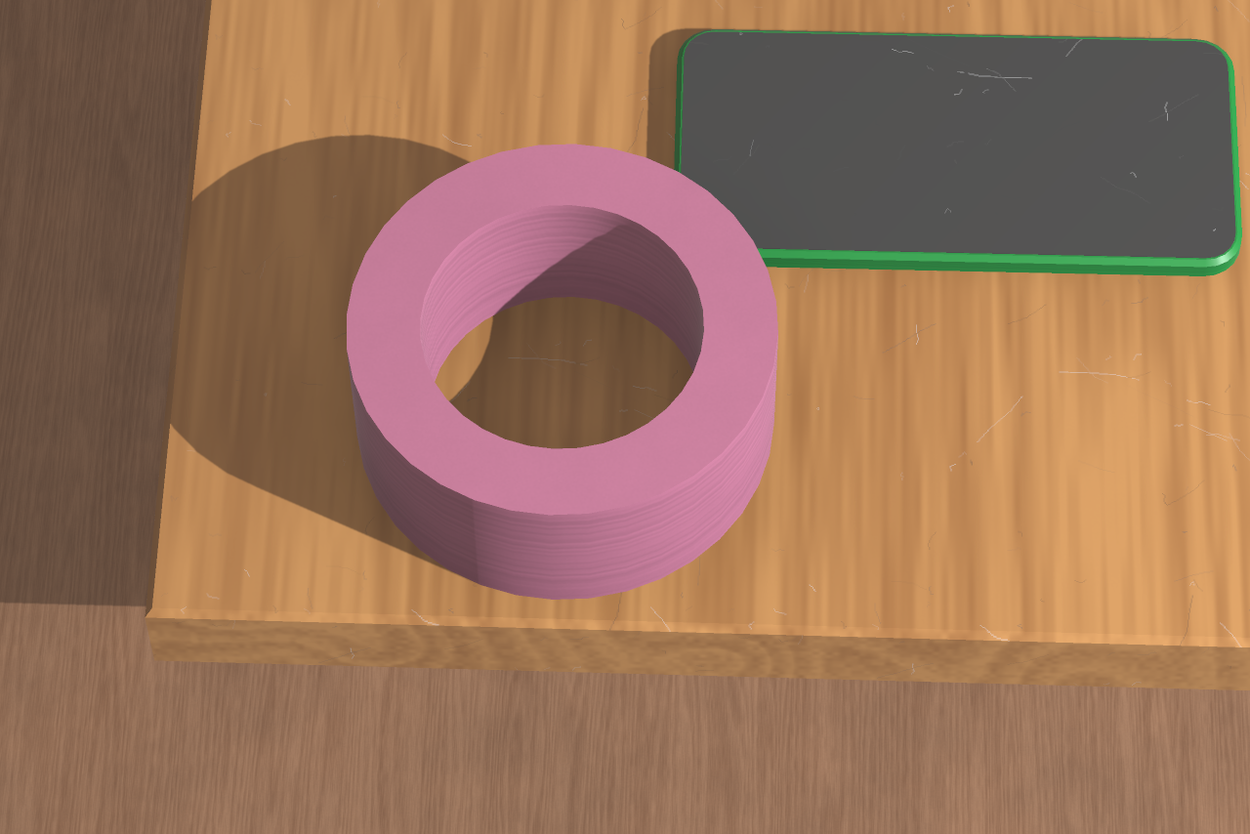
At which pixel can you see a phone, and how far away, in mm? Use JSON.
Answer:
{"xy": [967, 149], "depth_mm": 1244}

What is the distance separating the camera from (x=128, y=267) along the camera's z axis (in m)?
2.069

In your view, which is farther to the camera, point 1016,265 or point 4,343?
point 4,343

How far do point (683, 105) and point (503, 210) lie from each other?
0.088 m

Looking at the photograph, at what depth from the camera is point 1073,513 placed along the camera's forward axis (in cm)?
119.5

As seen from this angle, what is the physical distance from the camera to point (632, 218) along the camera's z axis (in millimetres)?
1186

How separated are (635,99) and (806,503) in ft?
0.463

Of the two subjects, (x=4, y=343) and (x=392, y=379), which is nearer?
(x=392, y=379)

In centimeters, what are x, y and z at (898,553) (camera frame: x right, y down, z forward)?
(7.4, 3.7, 118.9)

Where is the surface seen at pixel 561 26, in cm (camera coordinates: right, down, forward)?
(-1.9, -11.4, 127.6)

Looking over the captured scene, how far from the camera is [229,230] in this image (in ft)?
4.074

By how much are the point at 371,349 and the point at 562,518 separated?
0.072 metres

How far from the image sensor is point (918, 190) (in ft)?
4.059

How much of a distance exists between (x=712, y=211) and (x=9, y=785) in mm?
834

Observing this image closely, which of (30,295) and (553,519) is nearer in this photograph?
(553,519)

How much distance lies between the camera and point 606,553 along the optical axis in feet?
3.814

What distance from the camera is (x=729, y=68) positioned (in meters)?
1.258

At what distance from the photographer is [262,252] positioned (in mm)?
1238
